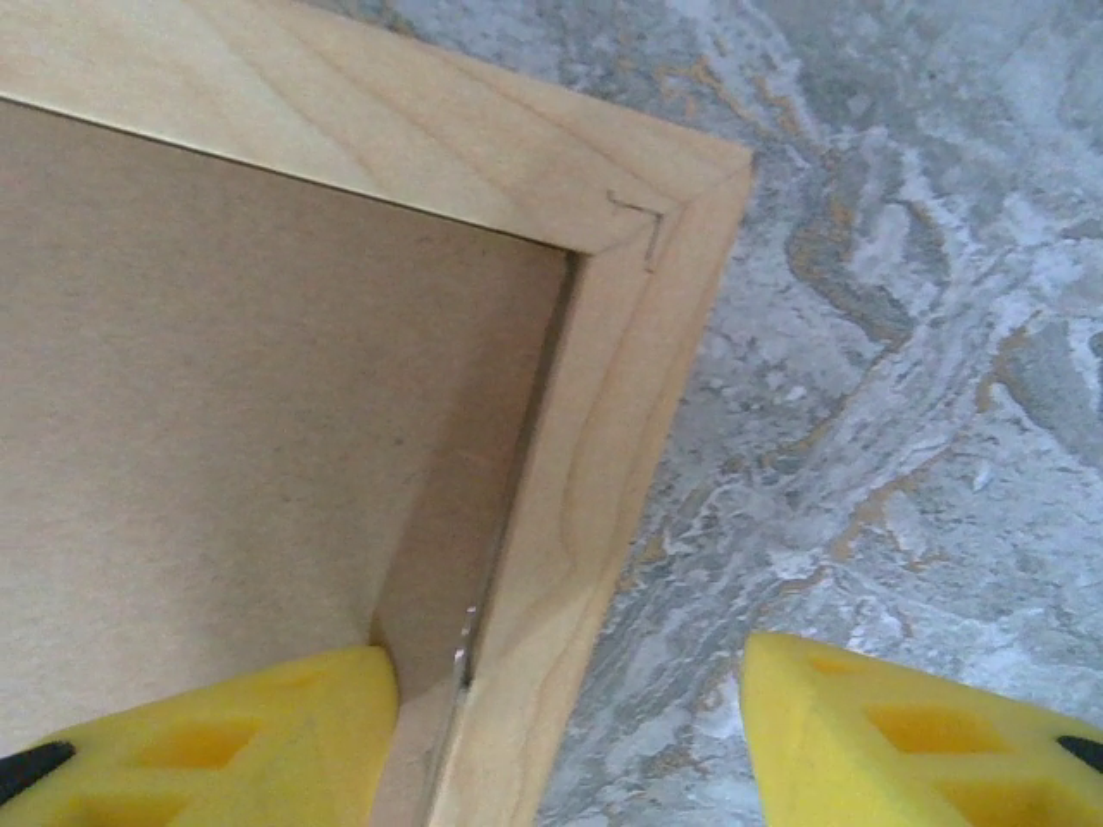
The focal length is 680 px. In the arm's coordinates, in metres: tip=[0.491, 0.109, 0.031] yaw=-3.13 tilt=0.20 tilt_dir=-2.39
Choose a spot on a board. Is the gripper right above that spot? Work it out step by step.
Board: at (226, 379)
Going straight down, the gripper lands at: (556, 647)
Gap right in the image ≈ -0.040 m
Gap up in the image ≈ 0.041 m
Image right, in the arm's axes = (cos(yaw), sin(yaw)) = (cos(-3.13), sin(-3.13)) = (-1.000, -0.012)
Image up, in the arm's axes = (-sin(yaw), cos(yaw)) = (0.012, -1.000)
Move = gap right · image right + gap up · image up = -0.040 · (-1.000, -0.012) + 0.041 · (0.012, -1.000) = (0.040, -0.041) m
Goal = tip + move = (0.491, 0.109) + (0.040, -0.041) = (0.531, 0.068) m
Length of the move = √(0.040² + (-0.041)²) = 0.057 m
Lined up (within 0.02 m)? 0.057 ≥ 0.02, so no
